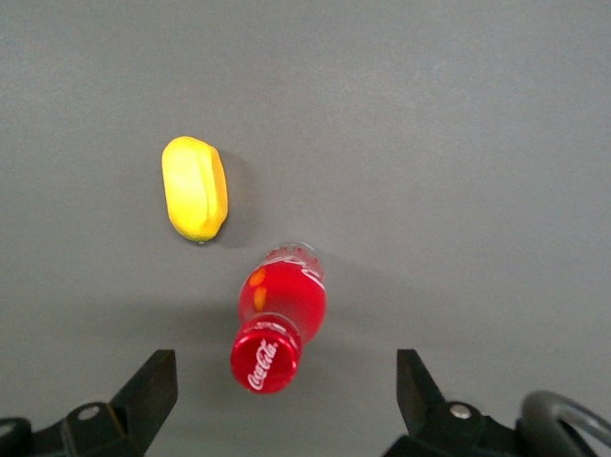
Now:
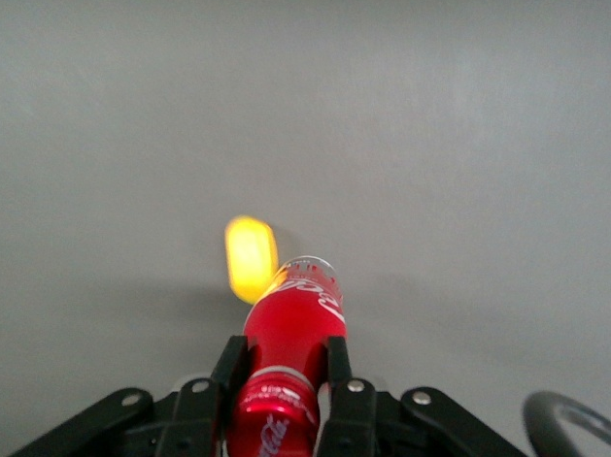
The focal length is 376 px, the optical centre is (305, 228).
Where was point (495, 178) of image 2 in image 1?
[482, 80]
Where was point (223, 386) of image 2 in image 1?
on the gripper
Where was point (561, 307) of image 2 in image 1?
[563, 233]
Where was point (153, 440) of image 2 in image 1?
on the gripper
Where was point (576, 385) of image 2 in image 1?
[581, 327]
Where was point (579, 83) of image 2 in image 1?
out of view
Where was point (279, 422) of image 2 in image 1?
moved
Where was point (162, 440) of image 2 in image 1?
on the gripper
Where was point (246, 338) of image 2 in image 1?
on the gripper
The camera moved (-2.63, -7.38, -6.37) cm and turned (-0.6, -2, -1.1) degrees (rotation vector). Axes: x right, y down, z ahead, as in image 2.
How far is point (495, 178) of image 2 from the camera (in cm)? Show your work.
Match in image 1: (482, 80)
Lens distortion: small
Corrected for the turn = (482, 80) rotated by (0.6, 2, 1.1) degrees = (502, 76)
Shift in y = 76 - 178 = -102 px
Pixels from centre = 76 - 228 = -152 px
Depth = (focal length × move down - pixels from centre × move ahead) / shift = (376 × (-7.38) - (-152) × (-6.37)) / (-102) = (-2774.88 - 968.24) / (-102) = -3743.12 / (-102) = 36.7 cm
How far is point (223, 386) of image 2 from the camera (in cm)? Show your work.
Match in image 1: it moves with the camera, so can't triangulate
Depth ≈ 11.6 cm
